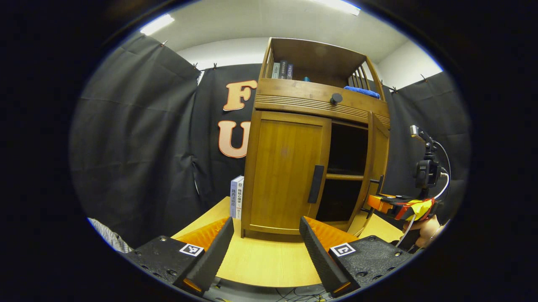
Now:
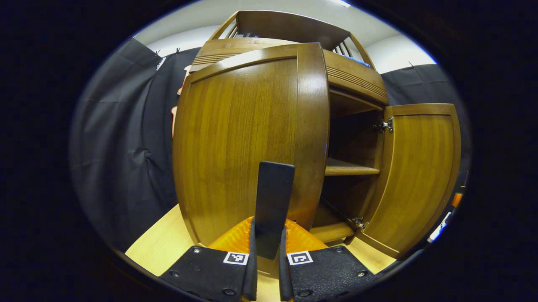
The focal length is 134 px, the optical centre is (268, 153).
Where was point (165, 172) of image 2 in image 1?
[208, 174]
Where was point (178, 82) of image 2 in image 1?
[221, 98]
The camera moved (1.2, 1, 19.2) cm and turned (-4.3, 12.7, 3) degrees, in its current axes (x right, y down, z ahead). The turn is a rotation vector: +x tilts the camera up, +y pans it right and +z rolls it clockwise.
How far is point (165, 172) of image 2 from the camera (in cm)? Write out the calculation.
Same point in image 1: (208, 174)
Lens distortion: too large to triangulate
Depth by eye ≈ 77.7 cm
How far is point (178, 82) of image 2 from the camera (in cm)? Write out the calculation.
Same point in image 1: (221, 98)
Lens distortion: too large to triangulate
Depth by eye ≈ 68.5 cm
